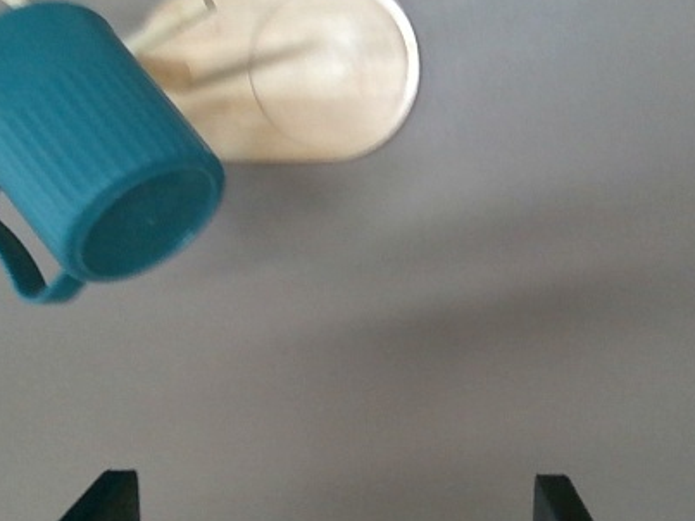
Prompt: Fingertips: closer than 30 centimeters to the cup at <71, 131>? (yes/no)
Response: yes

